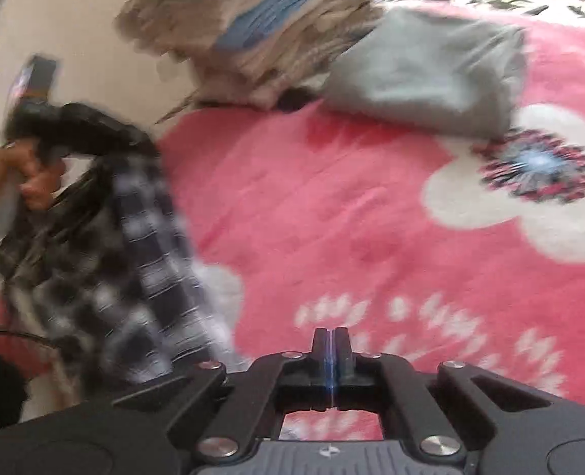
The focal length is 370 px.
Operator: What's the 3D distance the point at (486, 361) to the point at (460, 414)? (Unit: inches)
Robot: 7.6 inches
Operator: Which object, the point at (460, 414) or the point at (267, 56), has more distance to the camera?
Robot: the point at (267, 56)
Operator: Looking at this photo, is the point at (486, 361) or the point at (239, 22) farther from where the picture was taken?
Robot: the point at (239, 22)
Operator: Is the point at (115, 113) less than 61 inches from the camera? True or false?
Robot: true
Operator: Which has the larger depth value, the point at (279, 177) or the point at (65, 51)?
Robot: the point at (65, 51)
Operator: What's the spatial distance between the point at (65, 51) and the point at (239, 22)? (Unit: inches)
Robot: 34.9 inches
